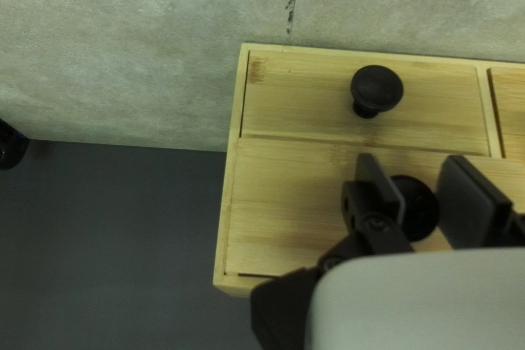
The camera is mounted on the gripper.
Which way, left or right, is the correct direction to pan the camera to centre the dark knob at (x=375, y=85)? right
Should the camera pan right to bring the dark knob to the centre of the shot? yes
